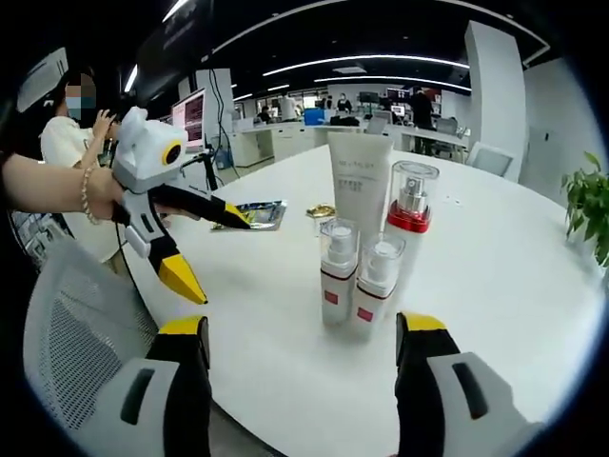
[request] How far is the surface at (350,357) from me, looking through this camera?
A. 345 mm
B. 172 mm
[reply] B
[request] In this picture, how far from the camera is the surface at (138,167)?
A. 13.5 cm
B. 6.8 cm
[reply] A
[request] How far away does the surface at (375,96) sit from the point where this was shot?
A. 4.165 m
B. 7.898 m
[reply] A
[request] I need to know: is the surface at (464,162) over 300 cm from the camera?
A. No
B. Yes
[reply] A
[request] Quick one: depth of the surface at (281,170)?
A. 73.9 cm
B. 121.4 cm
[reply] A
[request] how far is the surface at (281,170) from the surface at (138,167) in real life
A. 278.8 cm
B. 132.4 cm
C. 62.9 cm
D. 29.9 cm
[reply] C
